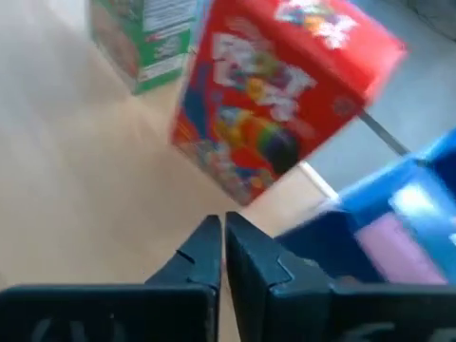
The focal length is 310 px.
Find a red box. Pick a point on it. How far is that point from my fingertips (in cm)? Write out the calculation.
Where the fingertips would meet: at (224, 223), depth ≈ 10.9 cm
Red box: at (296, 61), depth ≈ 11.0 cm
Forward = object depth - fingertip depth = 11.0 - 10.9 = 0.1 cm
Right of the fingertips ≈ 2.6 cm
Down from the fingertips ≈ -5.8 cm
Total distance = √(forward² + right² + down²) = √(0.1² + 2.6² + (-5.8)²) = 6.4 cm
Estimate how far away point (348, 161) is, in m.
1.466
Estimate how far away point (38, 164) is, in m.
0.189
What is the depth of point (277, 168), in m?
0.157
